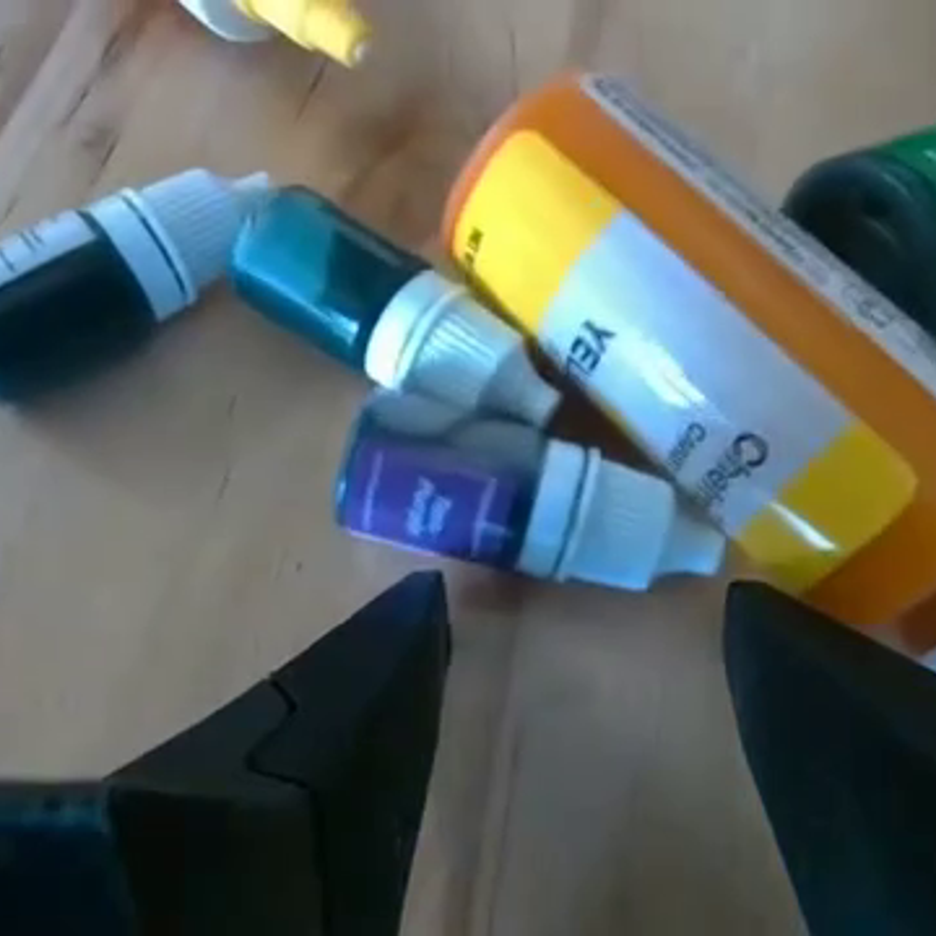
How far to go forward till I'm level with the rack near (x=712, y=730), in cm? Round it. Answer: Rack not found.
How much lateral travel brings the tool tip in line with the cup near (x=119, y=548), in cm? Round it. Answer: Cup not found.
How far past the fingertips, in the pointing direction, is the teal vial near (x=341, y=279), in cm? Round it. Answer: About 2 centimeters.
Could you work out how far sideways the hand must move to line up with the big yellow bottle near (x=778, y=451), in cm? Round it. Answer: 2 centimeters to the right.
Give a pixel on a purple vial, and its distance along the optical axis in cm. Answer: (x=497, y=508), 10 centimeters
